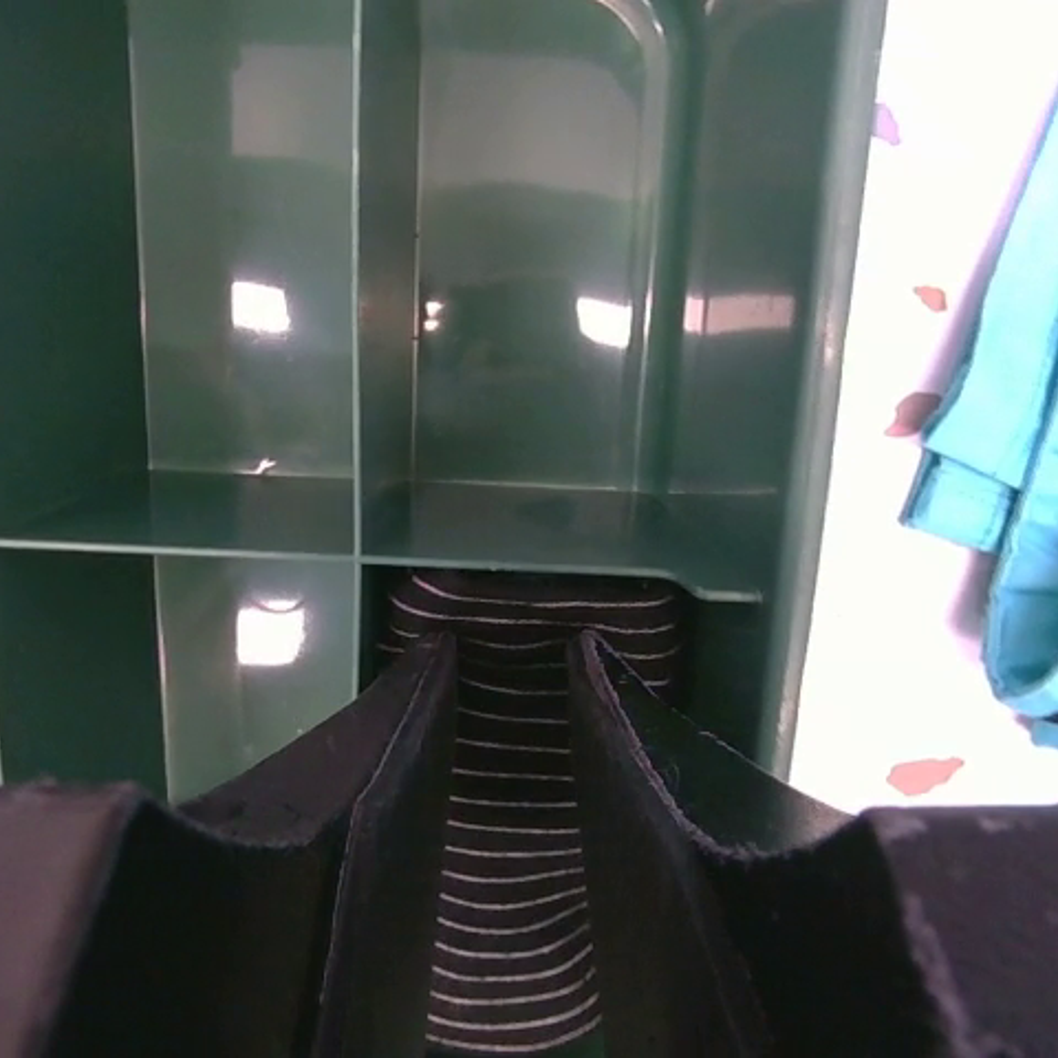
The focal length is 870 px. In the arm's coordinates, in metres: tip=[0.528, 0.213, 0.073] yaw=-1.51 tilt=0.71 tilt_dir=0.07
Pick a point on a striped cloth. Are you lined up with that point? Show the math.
Striped cloth: pixel (514, 968)
Where the gripper would land, going straight down: (507, 646)
Offset right in the picture ≈ 0.002 m
Offset up in the picture ≈ -0.057 m
Picture right, in the arm's axes = (cos(yaw), sin(yaw)) = (cos(-1.51), sin(-1.51)) = (0.061, -0.998)
Picture up, in the arm's axes = (-sin(yaw), cos(yaw)) = (0.998, 0.061)
Move = offset right · picture right + offset up · picture up = 0.002 · (0.061, -0.998) + (-0.057) · (0.998, 0.061) = (-0.057, -0.005) m
Goal = tip + move = (0.528, 0.213) + (-0.057, -0.005) = (0.471, 0.208) m
Length of the move = √((-0.057)² + (-0.005)²) = 0.057 m
Lined up (within 0.02 m)? 0.057 ≥ 0.02, so no
